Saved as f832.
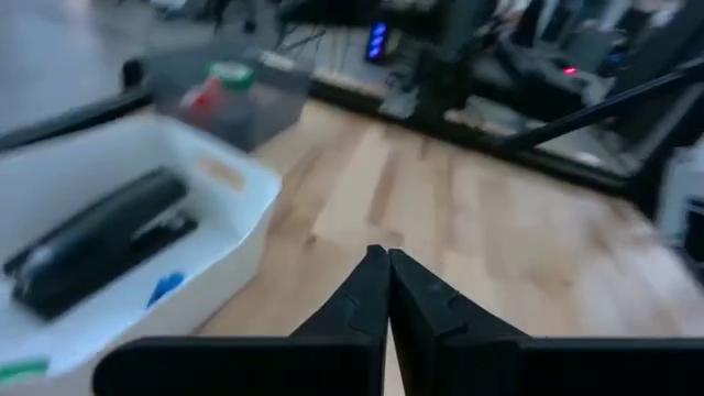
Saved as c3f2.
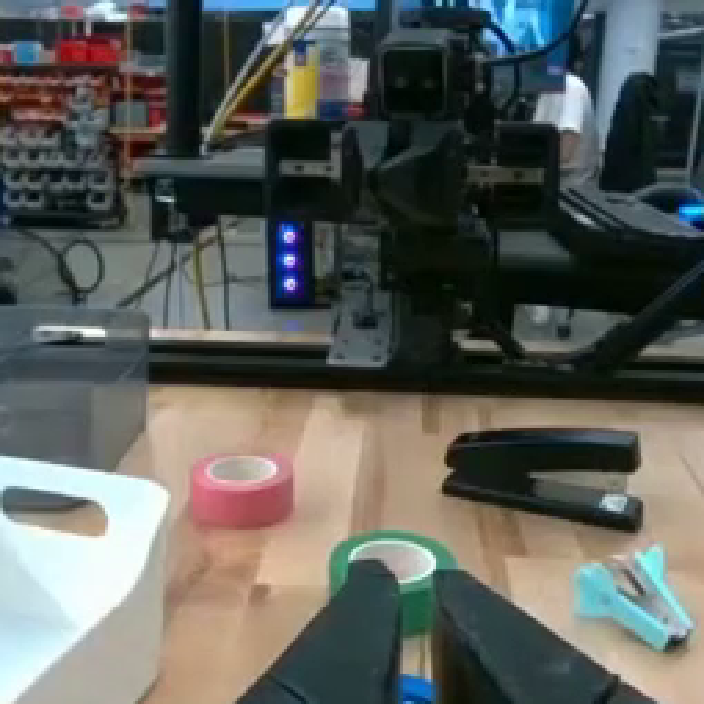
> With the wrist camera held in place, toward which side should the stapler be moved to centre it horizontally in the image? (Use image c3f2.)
left
